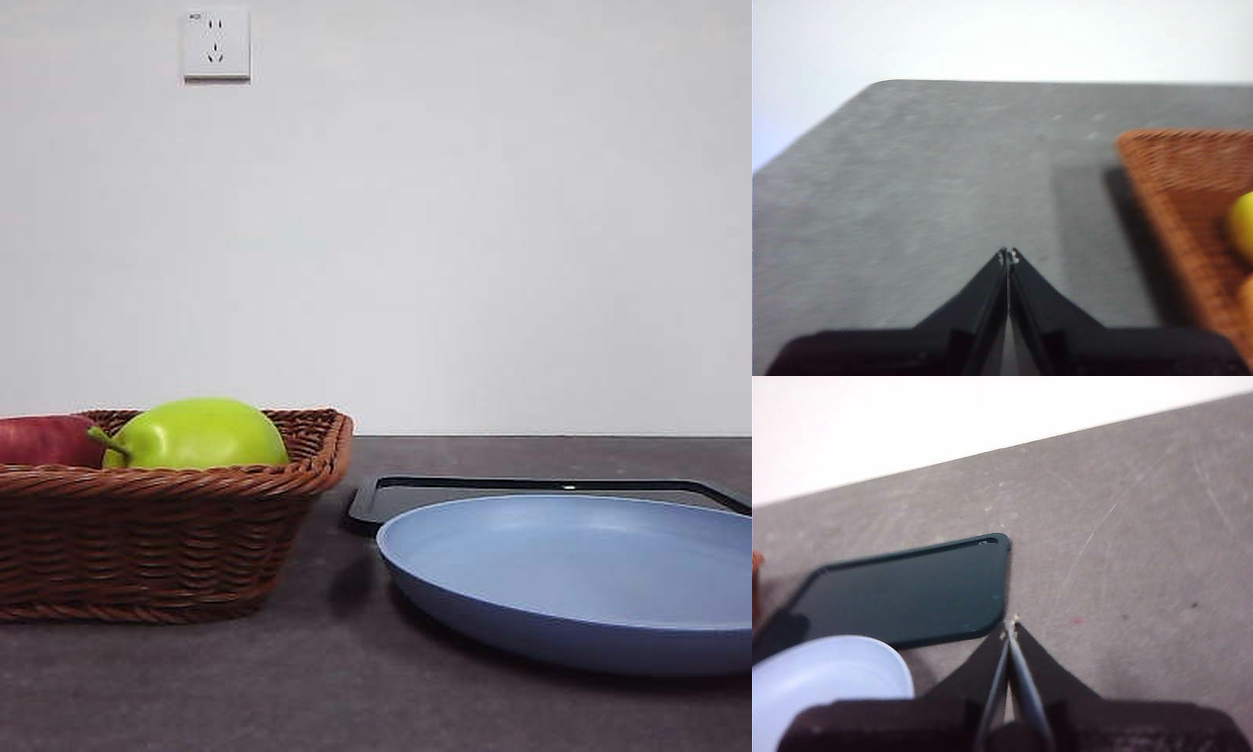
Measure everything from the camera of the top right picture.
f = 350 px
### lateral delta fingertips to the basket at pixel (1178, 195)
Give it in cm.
17.6 to the right

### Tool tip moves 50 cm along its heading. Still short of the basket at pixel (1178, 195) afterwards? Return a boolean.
False

